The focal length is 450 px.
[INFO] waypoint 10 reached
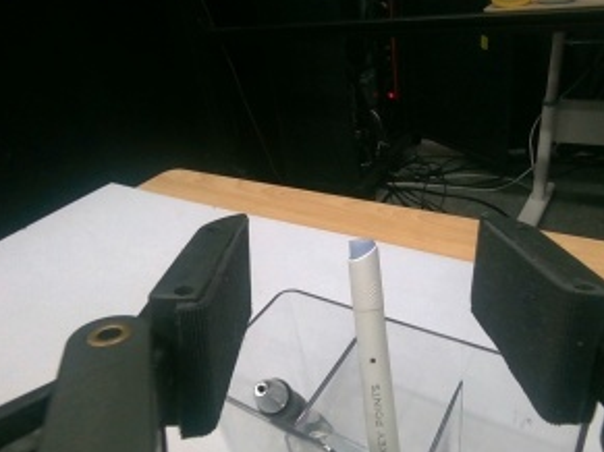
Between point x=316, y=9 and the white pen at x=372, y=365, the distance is 148.8 centimeters.
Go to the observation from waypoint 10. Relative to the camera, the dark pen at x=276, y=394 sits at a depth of 13.5 centimeters.
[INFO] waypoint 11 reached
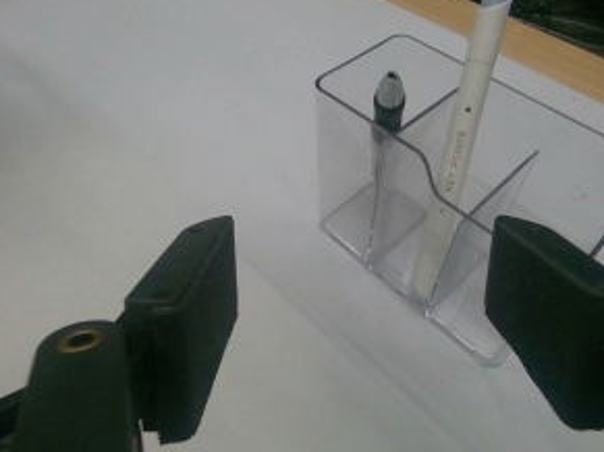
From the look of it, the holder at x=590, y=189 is 18.6 centimeters from the camera.
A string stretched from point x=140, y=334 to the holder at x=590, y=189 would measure 19.1 centimeters.
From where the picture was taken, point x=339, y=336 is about 23.1 centimeters away.
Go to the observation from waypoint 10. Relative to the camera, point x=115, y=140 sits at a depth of 116.4 centimeters.
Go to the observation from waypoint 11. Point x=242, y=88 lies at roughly 35.8 centimeters from the camera.
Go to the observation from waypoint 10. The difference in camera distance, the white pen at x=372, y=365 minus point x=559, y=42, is -118.6 centimeters.
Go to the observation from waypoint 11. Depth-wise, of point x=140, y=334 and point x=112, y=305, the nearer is point x=140, y=334.
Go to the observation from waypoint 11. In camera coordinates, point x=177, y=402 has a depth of 7.1 centimeters.
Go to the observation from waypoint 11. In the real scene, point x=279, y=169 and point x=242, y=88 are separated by 9.5 centimeters, point to point.
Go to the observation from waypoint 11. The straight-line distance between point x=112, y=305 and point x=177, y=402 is 19.2 centimeters.
